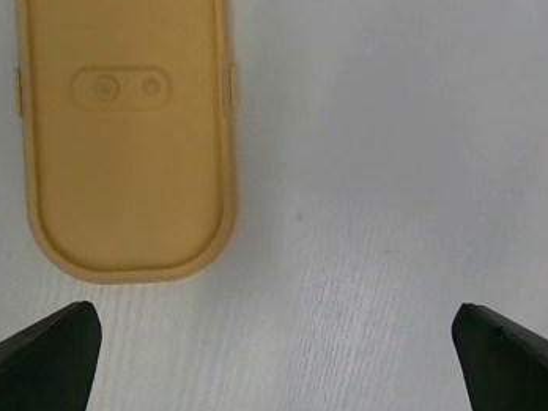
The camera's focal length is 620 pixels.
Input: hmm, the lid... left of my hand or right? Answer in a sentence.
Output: The lid is positioned to the gripper's left.
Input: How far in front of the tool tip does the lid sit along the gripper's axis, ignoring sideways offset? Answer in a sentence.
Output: Projected onto the approach axis, the distance from the fingertips to the lid comes to 17.0 cm.
